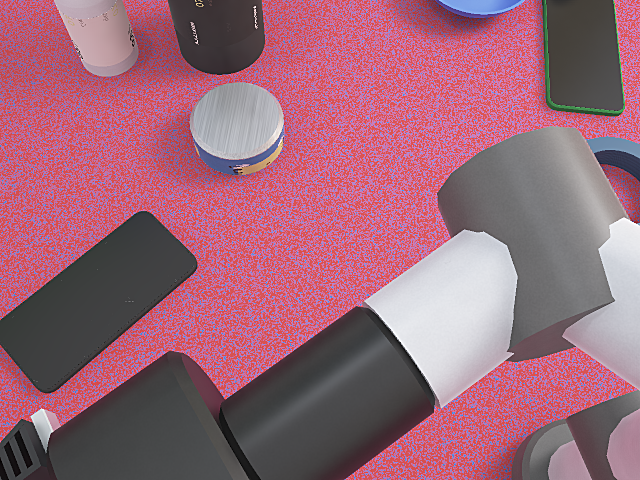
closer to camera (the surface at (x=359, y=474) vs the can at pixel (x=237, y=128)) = surface at (x=359, y=474)
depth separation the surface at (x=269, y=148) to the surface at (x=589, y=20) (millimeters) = 99
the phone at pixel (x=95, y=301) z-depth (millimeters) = 548
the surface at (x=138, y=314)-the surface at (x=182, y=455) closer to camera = surface at (x=182, y=455)
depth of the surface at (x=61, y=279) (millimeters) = 556
